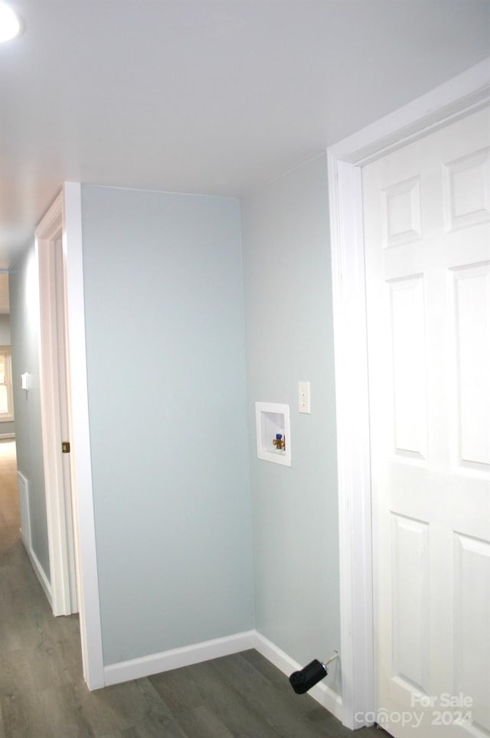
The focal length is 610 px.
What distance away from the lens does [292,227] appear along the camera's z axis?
2.56 metres

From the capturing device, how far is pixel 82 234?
2662 mm

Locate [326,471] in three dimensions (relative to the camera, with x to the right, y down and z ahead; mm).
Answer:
(322, 407, 2406)

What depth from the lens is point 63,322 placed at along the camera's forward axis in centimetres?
343

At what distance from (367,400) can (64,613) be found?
2.31 meters

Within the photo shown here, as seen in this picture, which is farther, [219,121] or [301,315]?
[301,315]

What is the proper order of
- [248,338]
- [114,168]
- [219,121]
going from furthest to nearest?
[248,338]
[114,168]
[219,121]

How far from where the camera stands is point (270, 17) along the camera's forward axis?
1.40m

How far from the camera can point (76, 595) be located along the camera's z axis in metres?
3.52

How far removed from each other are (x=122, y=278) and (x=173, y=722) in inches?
73.0

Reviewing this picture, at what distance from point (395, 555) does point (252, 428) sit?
0.99 m

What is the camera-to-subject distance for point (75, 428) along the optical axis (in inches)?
104

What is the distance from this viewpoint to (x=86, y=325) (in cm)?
267

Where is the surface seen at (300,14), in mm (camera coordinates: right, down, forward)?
(127, -813, 1396)

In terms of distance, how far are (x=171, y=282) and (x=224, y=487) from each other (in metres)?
1.01

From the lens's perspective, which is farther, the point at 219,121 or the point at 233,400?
the point at 233,400

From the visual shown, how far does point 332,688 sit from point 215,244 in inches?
78.6

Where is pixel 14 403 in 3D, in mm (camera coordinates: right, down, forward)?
(-1930, 286, 5105)

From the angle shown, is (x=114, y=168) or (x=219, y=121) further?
(x=114, y=168)

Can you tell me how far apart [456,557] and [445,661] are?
356 mm

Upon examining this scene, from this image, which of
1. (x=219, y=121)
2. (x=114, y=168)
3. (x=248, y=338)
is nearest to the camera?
(x=219, y=121)

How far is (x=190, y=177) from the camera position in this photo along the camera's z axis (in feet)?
8.59

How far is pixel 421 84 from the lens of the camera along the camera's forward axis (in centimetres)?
179
